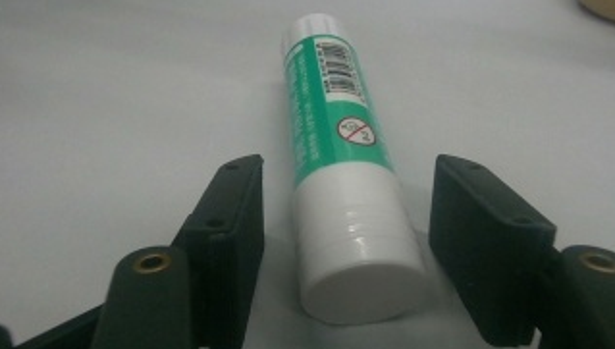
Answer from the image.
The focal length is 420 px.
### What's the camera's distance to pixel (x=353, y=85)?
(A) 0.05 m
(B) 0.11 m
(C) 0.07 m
B

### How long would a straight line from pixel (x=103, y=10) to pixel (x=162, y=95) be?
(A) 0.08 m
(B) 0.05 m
A

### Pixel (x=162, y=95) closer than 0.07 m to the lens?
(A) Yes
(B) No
B

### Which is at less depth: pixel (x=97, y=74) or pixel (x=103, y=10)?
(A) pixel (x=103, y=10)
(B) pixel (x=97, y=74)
B

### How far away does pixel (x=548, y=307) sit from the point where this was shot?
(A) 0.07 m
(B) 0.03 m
A

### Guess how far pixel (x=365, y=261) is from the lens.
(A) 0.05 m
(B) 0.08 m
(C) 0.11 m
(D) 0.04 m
B

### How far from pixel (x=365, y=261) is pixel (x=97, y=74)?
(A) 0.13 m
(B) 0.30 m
A

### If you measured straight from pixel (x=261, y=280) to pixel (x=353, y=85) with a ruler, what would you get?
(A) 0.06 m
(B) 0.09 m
A

